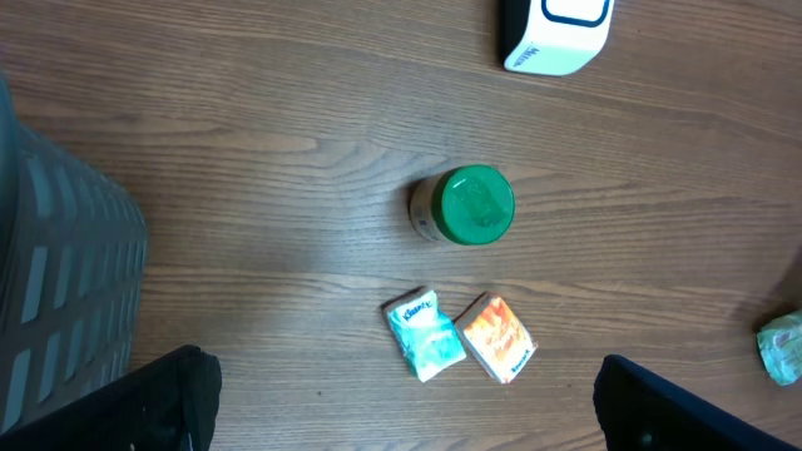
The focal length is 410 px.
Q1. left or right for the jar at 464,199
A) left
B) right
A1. B) right

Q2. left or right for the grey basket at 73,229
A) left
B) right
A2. A) left

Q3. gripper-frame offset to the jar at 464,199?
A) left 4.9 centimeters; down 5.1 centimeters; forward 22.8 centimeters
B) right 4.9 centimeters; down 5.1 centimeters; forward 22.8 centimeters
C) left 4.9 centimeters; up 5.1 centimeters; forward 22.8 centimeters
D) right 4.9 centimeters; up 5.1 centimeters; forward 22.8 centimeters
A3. B) right 4.9 centimeters; down 5.1 centimeters; forward 22.8 centimeters

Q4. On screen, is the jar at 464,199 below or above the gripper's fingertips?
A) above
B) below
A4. A) above

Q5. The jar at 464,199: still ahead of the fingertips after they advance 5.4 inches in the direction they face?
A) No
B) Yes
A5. B) Yes

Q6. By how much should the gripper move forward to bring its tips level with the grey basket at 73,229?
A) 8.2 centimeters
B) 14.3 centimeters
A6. A) 8.2 centimeters

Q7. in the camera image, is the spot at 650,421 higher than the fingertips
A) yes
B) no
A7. B) no

